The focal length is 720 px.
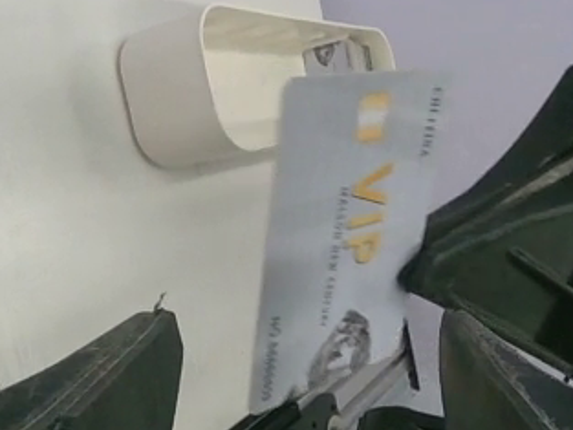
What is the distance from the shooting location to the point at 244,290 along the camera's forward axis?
1.964 ft

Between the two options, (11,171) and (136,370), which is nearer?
(136,370)

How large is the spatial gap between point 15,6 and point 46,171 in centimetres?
10.0

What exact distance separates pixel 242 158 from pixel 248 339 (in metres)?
0.155

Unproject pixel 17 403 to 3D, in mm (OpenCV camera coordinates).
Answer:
(-34, 24, 93)

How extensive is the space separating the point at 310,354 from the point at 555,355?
0.302 feet

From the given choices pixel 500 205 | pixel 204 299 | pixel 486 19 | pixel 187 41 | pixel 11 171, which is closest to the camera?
pixel 500 205

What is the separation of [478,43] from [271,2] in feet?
0.738

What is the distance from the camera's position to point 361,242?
6.97 inches

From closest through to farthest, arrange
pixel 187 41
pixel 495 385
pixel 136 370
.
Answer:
1. pixel 495 385
2. pixel 136 370
3. pixel 187 41

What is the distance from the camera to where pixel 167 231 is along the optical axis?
0.527m

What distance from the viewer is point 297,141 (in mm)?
159

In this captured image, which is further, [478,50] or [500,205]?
[478,50]

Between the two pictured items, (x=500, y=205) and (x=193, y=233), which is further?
(x=193, y=233)

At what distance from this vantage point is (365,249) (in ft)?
0.586

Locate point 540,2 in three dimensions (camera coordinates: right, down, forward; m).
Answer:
(0.259, -0.216, 0.720)

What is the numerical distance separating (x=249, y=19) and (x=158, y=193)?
149mm

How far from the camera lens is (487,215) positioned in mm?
204

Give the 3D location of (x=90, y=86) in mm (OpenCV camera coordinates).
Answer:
(-128, -84, 482)

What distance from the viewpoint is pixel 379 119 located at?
16.6 centimetres

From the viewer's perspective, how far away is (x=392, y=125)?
0.168 meters

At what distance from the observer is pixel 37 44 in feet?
1.475

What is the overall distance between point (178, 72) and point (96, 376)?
0.389 m
